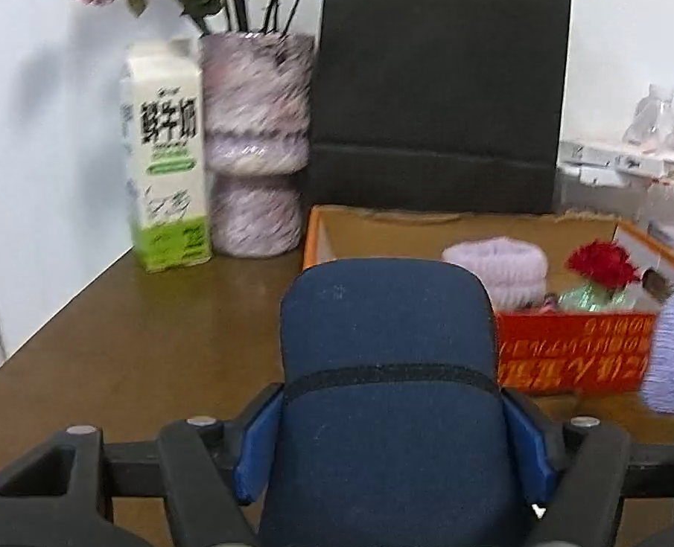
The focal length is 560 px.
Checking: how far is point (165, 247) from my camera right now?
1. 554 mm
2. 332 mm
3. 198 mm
1
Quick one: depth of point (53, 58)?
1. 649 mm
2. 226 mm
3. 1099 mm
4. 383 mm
1
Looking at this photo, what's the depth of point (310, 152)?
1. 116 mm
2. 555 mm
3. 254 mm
2
